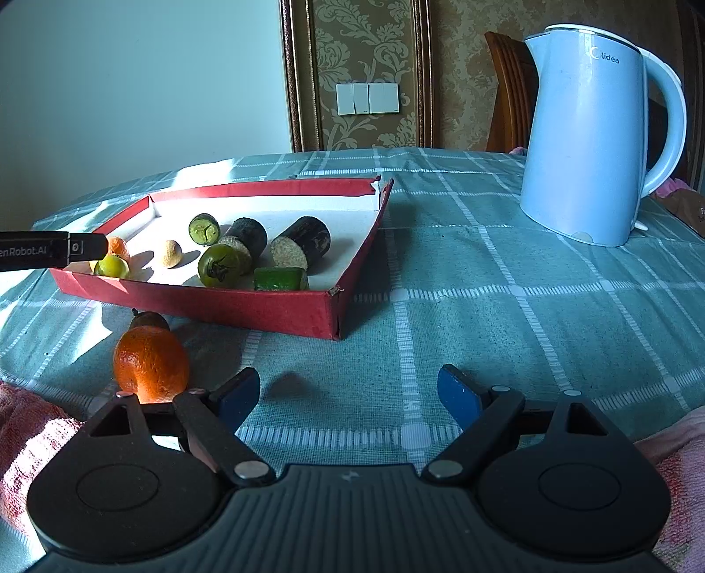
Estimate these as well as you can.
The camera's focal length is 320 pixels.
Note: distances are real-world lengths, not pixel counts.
The spot at pixel 272,94 is how far from the spot at pixel 296,102?

My estimate is 9 cm.

Where along the depth axis is the spot at pixel 442,180, counting from the camera?

43 cm from the camera.

The spot at pixel 423,151 to the spot at pixel 565,310, how far?

Estimated: 46 cm.

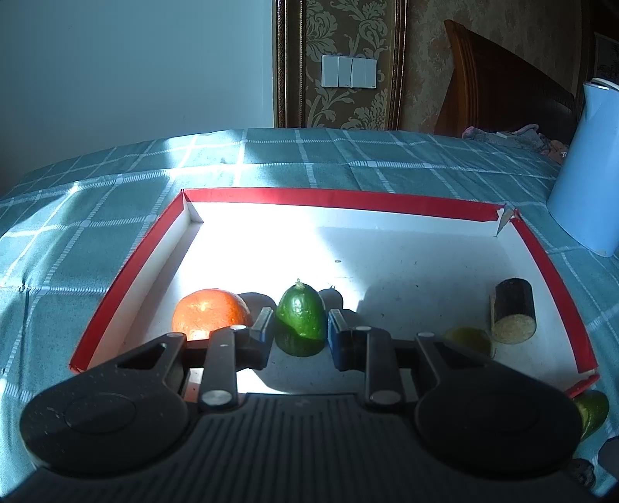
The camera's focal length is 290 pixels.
The spot at pixel 519,247 is how far from the spot at pixel 223,135?

My estimate is 47 cm.

Where along the depth axis is the spot at pixel 325,380, counting from the camera?

15 cm from the camera.

The spot at pixel 325,380 to the spot at pixel 508,268, how far?

Estimated: 19 cm.

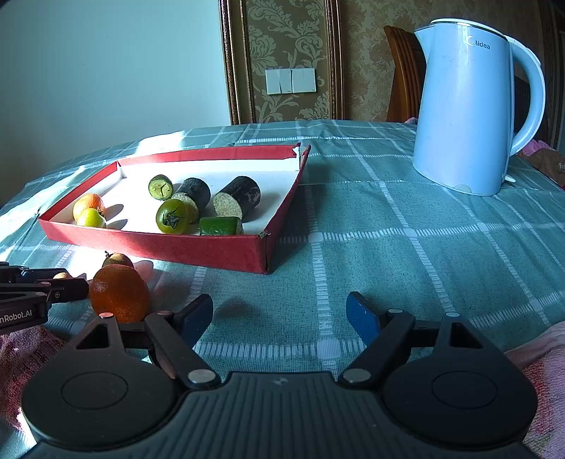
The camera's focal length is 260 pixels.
The spot at pixel 329,349 is how far from the spot at pixel 202,43?

My estimate is 93 cm.

Where along the depth axis is the spot at pixel 172,210, counting from the camera?

22 cm from the camera.

The spot at pixel 440,208 to the spot at pixel 172,210, how far?

Estimated: 27 cm.

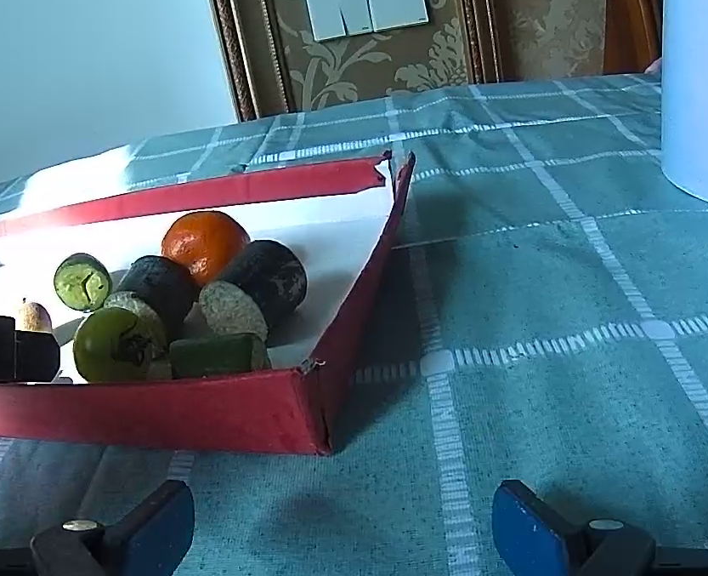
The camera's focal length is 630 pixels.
The spot at pixel 24,468 is how far from the spot at pixel 197,448?

My estimate is 8 cm.

Where along the depth axis is the spot at pixel 272,509, counting from the camera?

18 cm from the camera.

The spot at pixel 272,509 to the spot at pixel 53,304, how far?

Estimated: 22 cm.

